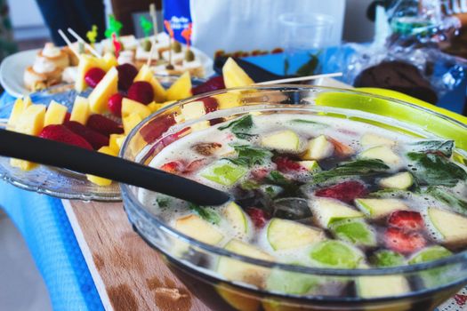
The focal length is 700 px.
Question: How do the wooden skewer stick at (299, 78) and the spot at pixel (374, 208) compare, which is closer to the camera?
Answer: the spot at pixel (374, 208)

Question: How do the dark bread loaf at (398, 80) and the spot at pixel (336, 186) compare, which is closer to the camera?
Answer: the spot at pixel (336, 186)

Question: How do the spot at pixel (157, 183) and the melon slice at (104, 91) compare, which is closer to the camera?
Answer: the spot at pixel (157, 183)

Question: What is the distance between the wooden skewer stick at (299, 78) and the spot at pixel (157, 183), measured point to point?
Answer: 29.5 cm

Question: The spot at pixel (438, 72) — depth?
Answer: 100.9 cm

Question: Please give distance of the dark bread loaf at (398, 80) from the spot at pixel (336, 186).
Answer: 41.4 cm

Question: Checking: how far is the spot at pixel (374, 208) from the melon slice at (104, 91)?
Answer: 42.1 cm

